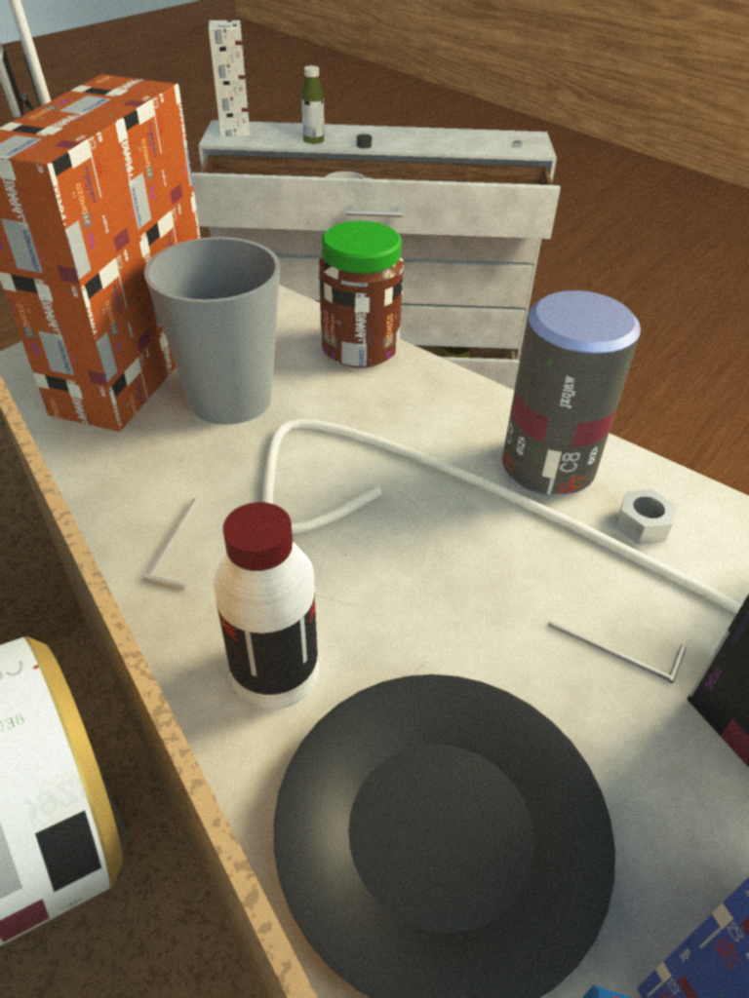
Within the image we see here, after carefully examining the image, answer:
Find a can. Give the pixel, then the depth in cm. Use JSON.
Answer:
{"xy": [568, 390], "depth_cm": 45.3}

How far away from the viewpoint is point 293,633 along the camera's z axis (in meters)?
0.359

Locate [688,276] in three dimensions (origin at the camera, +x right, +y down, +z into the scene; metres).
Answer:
(1.047, -0.744, 2.544)

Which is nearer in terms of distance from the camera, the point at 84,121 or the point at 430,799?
the point at 430,799

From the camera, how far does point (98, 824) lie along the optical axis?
188 millimetres

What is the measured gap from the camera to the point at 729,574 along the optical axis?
1.547ft

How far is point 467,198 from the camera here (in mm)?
1581

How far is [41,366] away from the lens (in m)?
0.532

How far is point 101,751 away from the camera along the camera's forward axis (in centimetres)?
37.6

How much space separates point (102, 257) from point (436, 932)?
426 mm

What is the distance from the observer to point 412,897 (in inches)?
13.02

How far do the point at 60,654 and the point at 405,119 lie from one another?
367.4 cm

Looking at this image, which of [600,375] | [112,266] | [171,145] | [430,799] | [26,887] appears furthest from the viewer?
[171,145]

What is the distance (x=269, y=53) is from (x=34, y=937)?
4820mm

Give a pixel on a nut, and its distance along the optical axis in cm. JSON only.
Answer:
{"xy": [650, 509], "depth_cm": 50.1}

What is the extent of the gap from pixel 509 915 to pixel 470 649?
0.139m

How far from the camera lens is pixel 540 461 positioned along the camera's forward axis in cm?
49.6

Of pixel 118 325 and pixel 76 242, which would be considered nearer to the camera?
pixel 76 242

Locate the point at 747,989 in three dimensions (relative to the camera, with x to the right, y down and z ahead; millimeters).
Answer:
(117, 154, 238)
